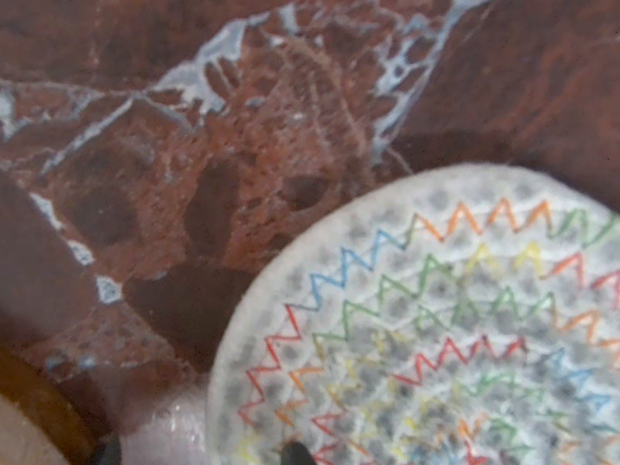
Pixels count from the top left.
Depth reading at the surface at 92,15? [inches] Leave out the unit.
2.9
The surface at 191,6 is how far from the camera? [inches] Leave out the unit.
3.1
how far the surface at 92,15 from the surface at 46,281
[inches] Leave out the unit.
2.0
